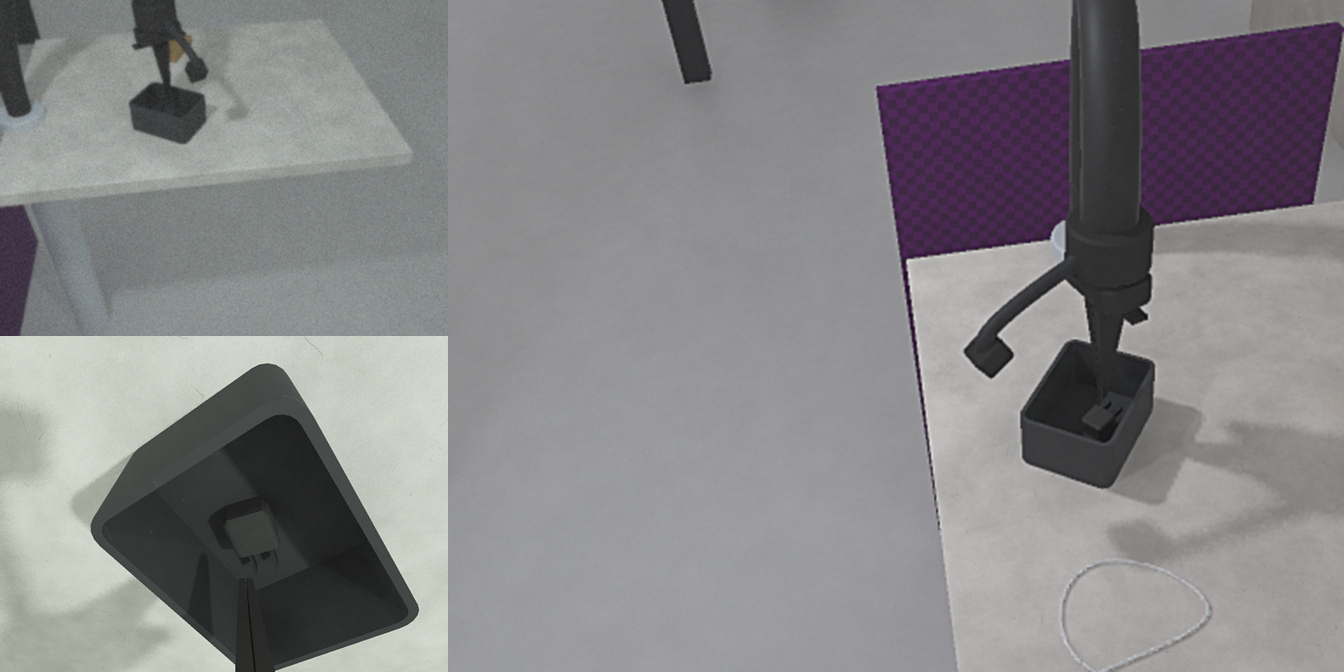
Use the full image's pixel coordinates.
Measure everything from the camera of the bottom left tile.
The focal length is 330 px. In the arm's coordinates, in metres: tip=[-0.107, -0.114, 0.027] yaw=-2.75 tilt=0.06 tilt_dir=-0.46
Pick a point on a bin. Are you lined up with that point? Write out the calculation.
Bin: pixel (306, 508)
Going straight down, the gripper lands at: (244, 539)
Error right in the image ~ 0.034 m
Error up in the image ~ 0.007 m
Image right, in the arm's axes = (cos(yaw), sin(yaw)) = (cos(-2.75), sin(-2.75)) = (-0.924, -0.382)
Image up, in the arm's axes = (-sin(yaw), cos(yaw)) = (0.382, -0.924)
Move = error right * image right + error up * image up = 0.034 * (-0.924, -0.382) + 0.007 * (0.382, -0.924) = (-0.029, -0.019) m
Goal = tip + move = (-0.107, -0.114) + (-0.029, -0.019) = (-0.136, -0.133) m
Distance to move = sqrt((-0.029)**2 + (-0.019)**2) = 0.035 m
Lined up (within 0.02 m)? 0.035 >= 0.02, so no
